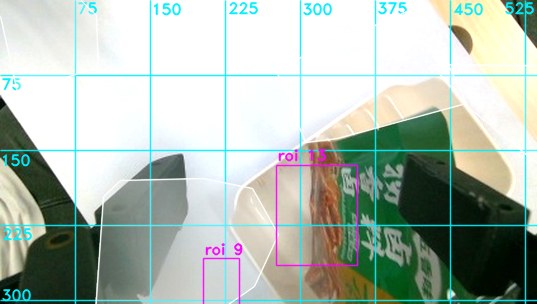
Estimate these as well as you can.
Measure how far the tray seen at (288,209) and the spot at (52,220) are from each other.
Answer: About 38.7 cm
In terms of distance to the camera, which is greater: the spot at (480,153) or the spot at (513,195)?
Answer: The spot at (513,195)
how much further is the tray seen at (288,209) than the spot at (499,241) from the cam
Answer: About 26.1 cm
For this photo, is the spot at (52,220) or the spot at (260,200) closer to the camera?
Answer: The spot at (260,200)
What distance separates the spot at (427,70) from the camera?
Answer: About 33.2 cm
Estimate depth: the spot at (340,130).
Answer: About 30.2 cm
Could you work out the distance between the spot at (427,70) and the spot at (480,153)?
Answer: About 12.4 cm
